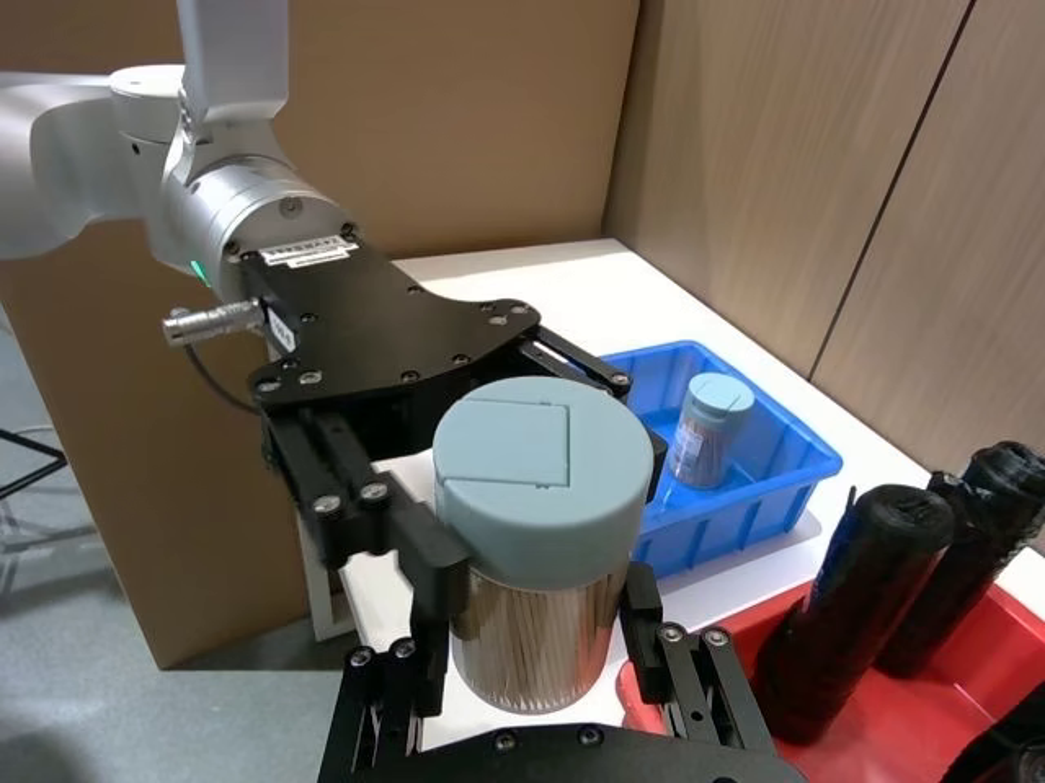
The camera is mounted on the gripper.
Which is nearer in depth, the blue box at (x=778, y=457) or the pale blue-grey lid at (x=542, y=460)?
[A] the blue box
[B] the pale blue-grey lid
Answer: B
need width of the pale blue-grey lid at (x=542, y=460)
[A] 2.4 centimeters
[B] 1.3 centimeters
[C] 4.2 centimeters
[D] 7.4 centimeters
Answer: C
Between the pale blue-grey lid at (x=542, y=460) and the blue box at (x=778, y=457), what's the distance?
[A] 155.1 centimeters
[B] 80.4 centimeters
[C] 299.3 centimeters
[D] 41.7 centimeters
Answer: D
